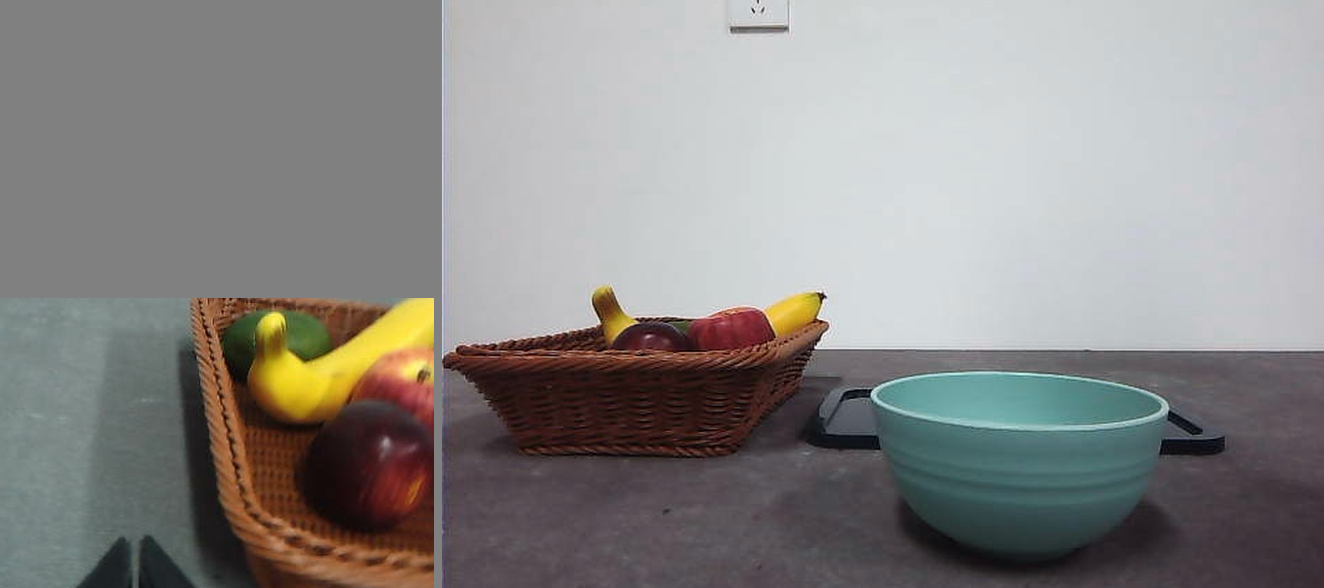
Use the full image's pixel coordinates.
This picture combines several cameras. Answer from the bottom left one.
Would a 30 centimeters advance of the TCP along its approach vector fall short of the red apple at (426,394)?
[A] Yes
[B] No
[B] No

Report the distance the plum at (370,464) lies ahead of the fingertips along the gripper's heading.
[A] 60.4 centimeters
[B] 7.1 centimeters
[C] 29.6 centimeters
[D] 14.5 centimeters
[D] 14.5 centimeters

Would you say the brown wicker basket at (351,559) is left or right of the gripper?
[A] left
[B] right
[B] right

